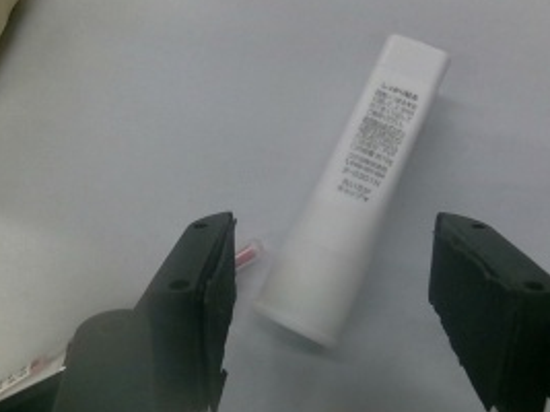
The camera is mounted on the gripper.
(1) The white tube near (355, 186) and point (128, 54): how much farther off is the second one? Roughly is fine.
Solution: 40 mm
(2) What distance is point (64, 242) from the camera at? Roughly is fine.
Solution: 143 mm
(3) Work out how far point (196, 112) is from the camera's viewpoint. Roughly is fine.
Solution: 150 mm
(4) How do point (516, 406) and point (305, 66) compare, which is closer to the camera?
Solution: point (516, 406)
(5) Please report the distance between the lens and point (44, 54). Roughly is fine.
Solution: 160 mm
